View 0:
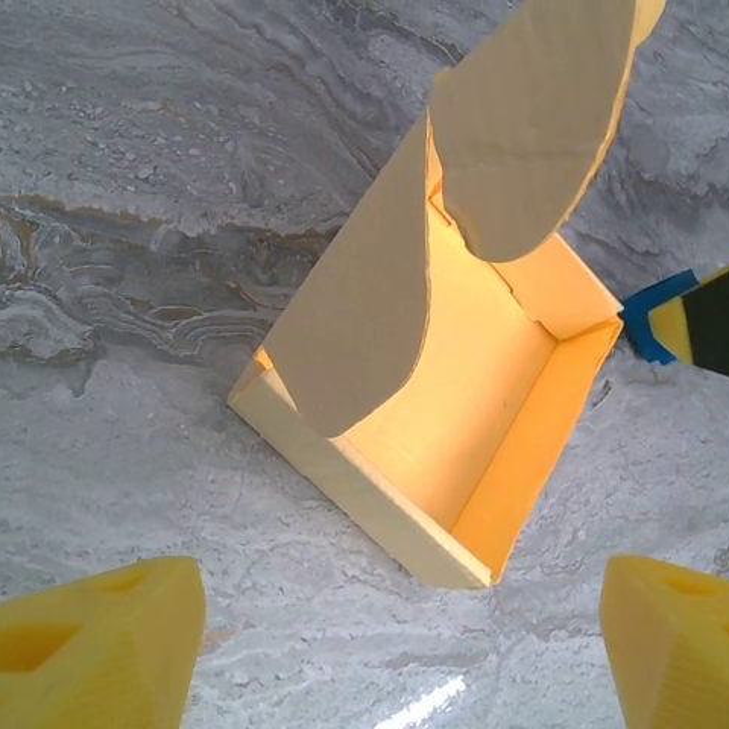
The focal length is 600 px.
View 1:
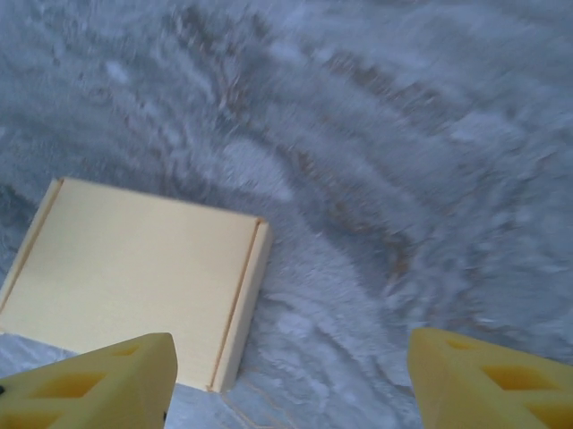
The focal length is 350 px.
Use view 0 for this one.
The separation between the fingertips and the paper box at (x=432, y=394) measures 16.6cm.
